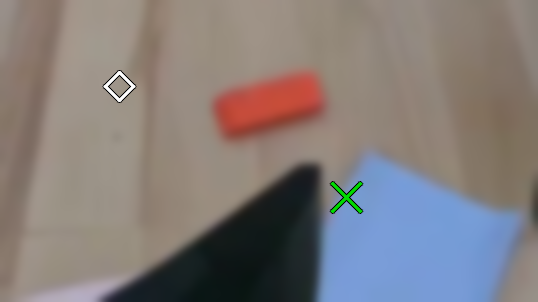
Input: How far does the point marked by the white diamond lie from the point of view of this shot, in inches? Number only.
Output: 12.1
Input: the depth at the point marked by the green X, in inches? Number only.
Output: 10.9
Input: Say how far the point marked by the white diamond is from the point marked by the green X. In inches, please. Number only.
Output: 4.6
